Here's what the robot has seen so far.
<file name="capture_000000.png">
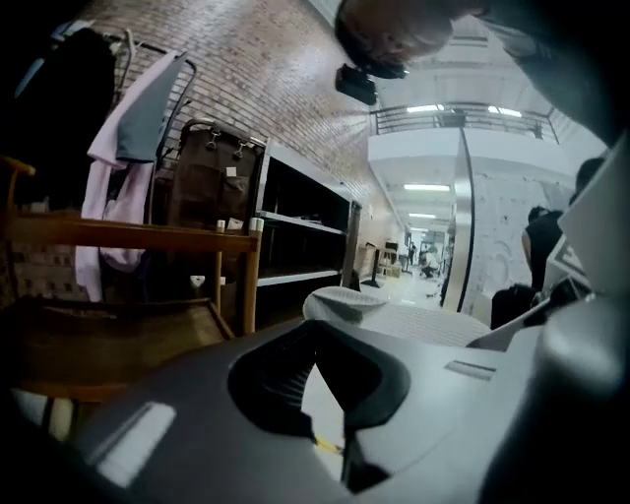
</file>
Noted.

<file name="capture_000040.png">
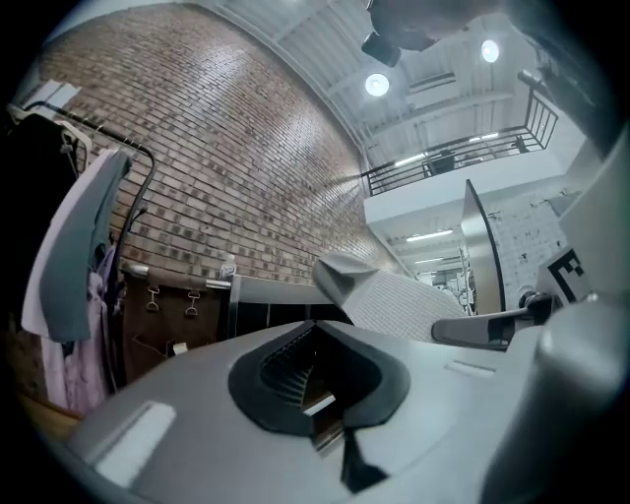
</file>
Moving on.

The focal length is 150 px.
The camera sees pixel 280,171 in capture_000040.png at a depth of four feet.
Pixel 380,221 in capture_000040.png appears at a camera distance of ten feet.
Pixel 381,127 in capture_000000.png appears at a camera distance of nine feet.
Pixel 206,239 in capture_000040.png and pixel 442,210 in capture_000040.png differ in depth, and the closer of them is pixel 206,239 in capture_000040.png.
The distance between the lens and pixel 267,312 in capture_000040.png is three feet.
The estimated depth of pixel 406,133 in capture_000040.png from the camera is eleven feet.
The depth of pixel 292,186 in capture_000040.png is five feet.
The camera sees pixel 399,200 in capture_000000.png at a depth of sixteen feet.
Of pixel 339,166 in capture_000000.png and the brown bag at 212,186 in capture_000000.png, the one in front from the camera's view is the brown bag at 212,186 in capture_000000.png.
